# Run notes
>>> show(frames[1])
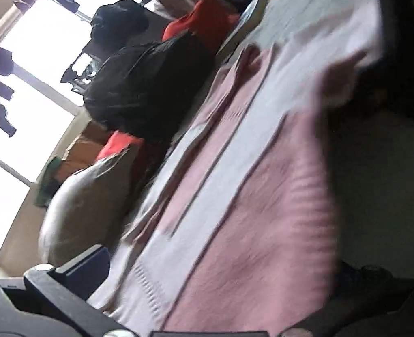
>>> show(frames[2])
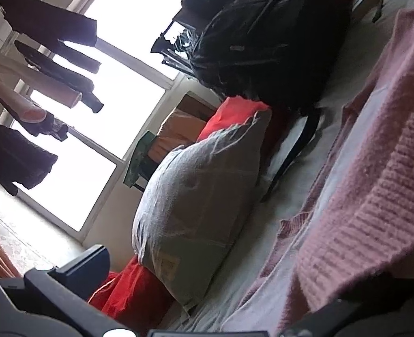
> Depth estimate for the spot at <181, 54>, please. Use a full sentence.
The range from the camera to the spot at <181, 54> is 198.7 cm.
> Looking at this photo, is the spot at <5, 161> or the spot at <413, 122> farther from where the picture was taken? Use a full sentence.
In terms of distance to the camera, between the spot at <5, 161> and the spot at <413, 122> the larger belongs to the spot at <5, 161>.
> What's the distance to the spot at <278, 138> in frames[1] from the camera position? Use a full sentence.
The distance from the camera to the spot at <278, 138> in frames[1] is 23.8 cm.
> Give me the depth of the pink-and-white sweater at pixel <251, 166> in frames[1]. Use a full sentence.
The distance from the camera to the pink-and-white sweater at pixel <251, 166> in frames[1] comes out to 24.5 cm.
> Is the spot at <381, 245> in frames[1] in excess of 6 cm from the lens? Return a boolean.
True
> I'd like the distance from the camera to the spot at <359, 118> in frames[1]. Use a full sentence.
The camera sees the spot at <359, 118> in frames[1] at a depth of 17.3 cm.
